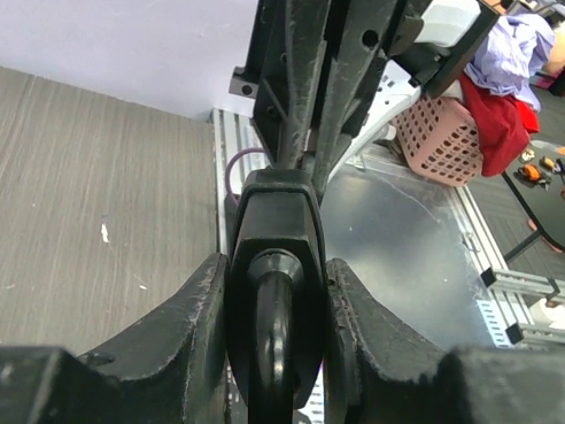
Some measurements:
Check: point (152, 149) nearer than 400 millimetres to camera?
No
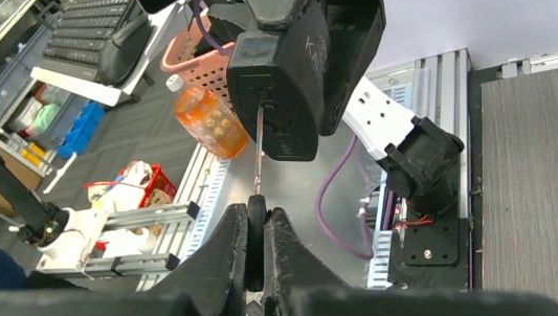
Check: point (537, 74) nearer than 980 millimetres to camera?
Yes
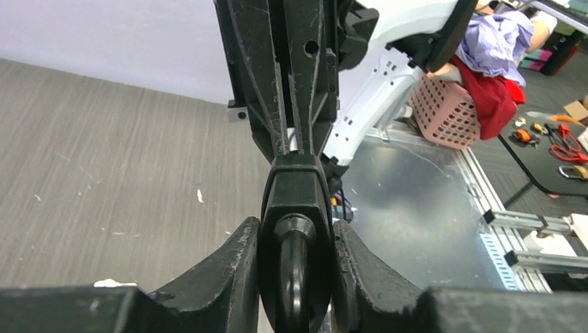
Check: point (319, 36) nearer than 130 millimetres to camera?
No
